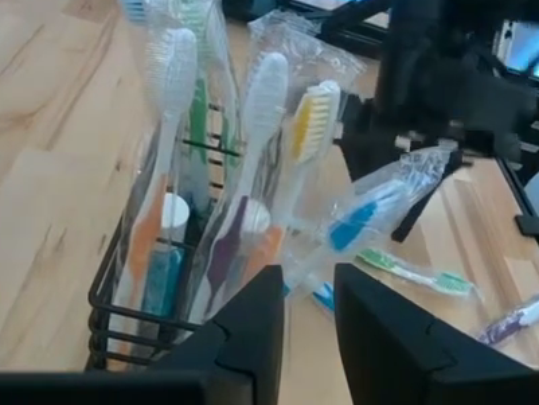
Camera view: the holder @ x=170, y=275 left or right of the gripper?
Left
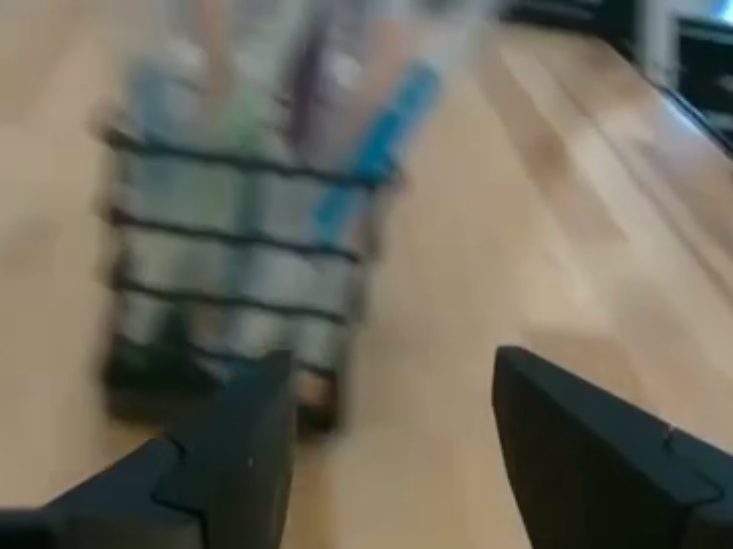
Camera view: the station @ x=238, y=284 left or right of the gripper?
Left
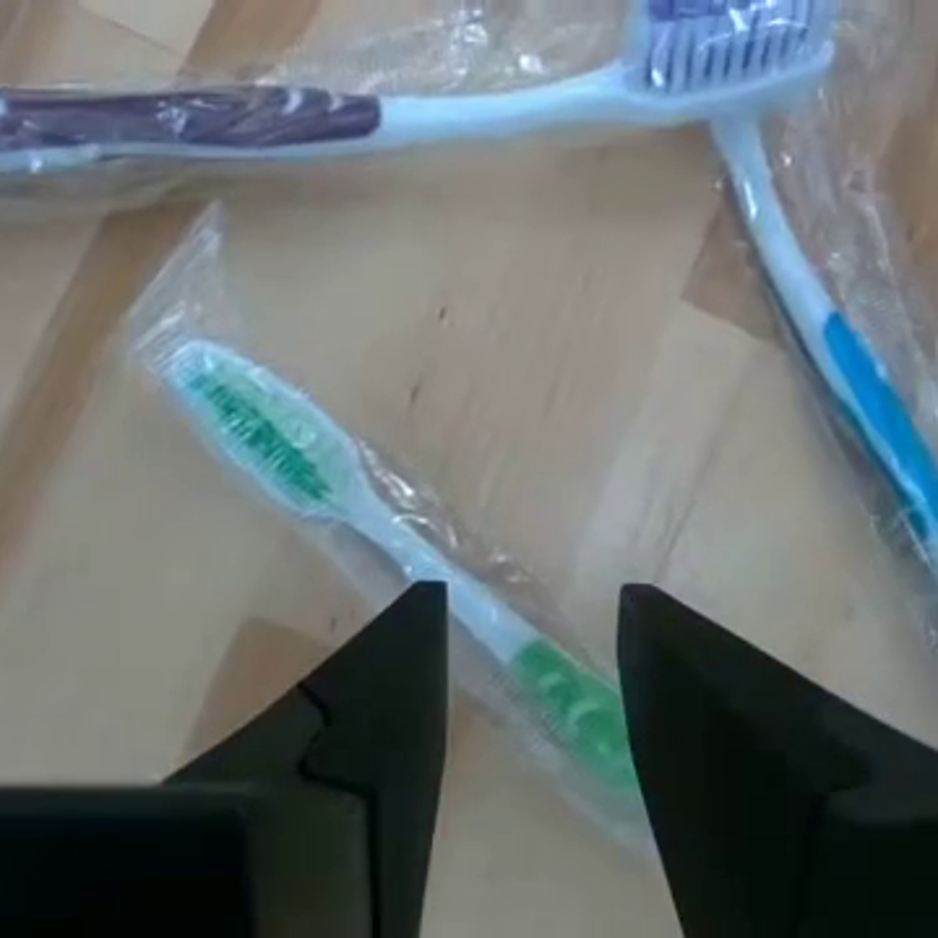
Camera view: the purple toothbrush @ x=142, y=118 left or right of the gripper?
Left
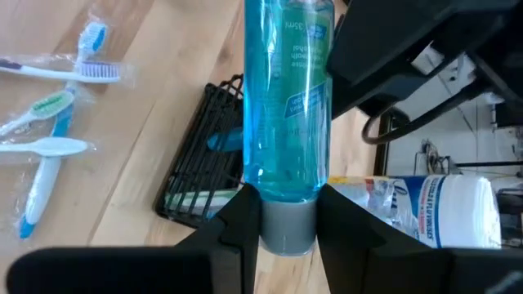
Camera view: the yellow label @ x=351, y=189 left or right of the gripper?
Right
